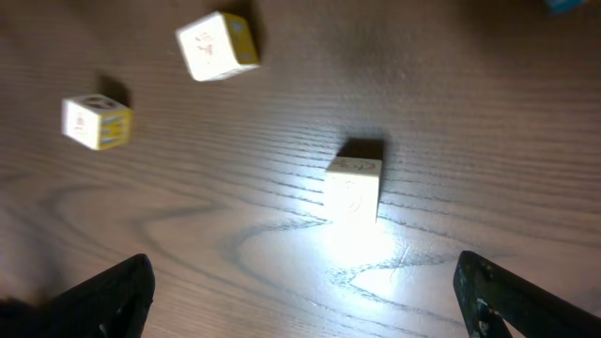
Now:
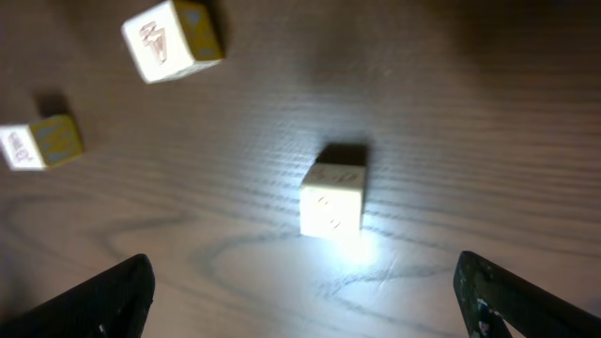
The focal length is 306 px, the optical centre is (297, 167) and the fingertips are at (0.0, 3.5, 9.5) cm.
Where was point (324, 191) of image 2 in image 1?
[345, 177]
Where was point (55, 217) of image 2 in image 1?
[96, 205]
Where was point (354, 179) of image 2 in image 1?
[373, 168]
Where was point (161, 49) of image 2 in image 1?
[210, 54]
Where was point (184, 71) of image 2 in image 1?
[227, 73]
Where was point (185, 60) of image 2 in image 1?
[230, 64]
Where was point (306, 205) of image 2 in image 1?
[329, 191]
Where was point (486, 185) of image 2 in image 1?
[492, 177]
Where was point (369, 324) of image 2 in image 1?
[382, 311]
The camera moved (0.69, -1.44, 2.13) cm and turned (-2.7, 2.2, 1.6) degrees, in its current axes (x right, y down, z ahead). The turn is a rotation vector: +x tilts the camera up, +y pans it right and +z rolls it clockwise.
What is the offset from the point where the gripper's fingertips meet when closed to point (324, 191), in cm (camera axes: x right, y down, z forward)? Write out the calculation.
Same point in image 1: (345, 177)
Lens distortion: small
Without the rotation = (345, 177) rotated by (2.7, -2.2, -1.6) degrees = (333, 161)
Parallax in y = 161 - 191 = -30 px
Pixels from centre = 161 - 167 = -6 px
Depth = (focal length * move down - pixels from centre * move ahead) / parallax = (306 * (-1.44) - (-6) * 2.13) / (-30) = (-440.64 - (-12.78)) / (-30) = -427.86 / (-30) = 14.3 cm
Right of the camera = (x - centre x) * depth / focal length = (324 - 297) * 14.3 / 306 = 1.3 cm
Down from the camera = (y - centre y) * depth / focal length = (191 - 167) * 14.3 / 306 = 1.1 cm
From the fingertips = (right, down, depth) - fingertips = (1.3, 1.1, 14.3) - (0.0, 3.5, 9.5) = (1.3, -2.4, 4.8) cm
Between the fingers? no
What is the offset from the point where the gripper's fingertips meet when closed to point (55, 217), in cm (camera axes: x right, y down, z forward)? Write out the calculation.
Same point in image 1: (96, 205)
Lens distortion: small
Without the rotation = (96, 205) rotated by (2.7, -2.2, -1.6) degrees = (81, 197)
Parallax in x = 81 - 55 = 26 px
Pixels from centre = 81 - 297 = -216 px
Depth = (focal length * move right - pixels from centre * move ahead) / parallax = (306 * 0.69 - (-216) * 2.13) / 26 = (211.14 - (-460.08)) / 26 = 671.22 / 26 = 25.8 cm
Right of the camera ≈ -20.7 cm
Down from the camera ≈ 4.2 cm
From the fingertips = (right, down, depth) - fingertips = (-20.7, 4.2, 25.8) - (0.0, 3.5, 9.5) = (-20.7, 0.7, 16.3) cm
Between the fingers? no
